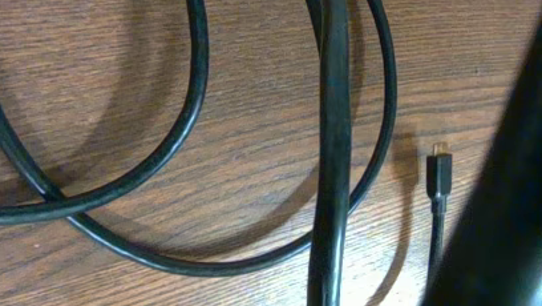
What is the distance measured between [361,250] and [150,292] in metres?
0.095

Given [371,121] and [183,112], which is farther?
[371,121]

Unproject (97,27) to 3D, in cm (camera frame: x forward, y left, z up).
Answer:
(15.4, 5.7, 4.1)

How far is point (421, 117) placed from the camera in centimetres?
21.5

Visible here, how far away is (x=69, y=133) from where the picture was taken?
151mm

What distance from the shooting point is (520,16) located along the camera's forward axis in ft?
0.812

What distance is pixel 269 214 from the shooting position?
18.0cm

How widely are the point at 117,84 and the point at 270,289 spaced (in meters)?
0.098

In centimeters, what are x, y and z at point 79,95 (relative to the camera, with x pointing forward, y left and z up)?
(15.2, 6.2, 1.9)

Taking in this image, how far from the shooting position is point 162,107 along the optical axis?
0.163 m

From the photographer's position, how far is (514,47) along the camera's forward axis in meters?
0.246

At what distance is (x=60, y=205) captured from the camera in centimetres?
14.2

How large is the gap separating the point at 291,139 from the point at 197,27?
0.186 feet

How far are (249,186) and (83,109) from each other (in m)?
0.064

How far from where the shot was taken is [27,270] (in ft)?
0.476

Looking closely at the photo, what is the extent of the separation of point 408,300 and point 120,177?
15.2cm

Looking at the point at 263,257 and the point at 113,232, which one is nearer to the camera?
the point at 113,232

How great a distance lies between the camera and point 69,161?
150mm

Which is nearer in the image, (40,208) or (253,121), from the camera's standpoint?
(40,208)

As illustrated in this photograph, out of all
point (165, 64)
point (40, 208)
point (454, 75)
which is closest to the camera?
point (40, 208)

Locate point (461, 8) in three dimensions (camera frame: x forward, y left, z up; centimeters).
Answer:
(22.6, -10.2, 7.7)

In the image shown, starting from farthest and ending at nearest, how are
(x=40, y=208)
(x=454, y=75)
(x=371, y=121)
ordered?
(x=454, y=75)
(x=371, y=121)
(x=40, y=208)

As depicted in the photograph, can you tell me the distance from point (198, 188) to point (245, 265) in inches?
1.42
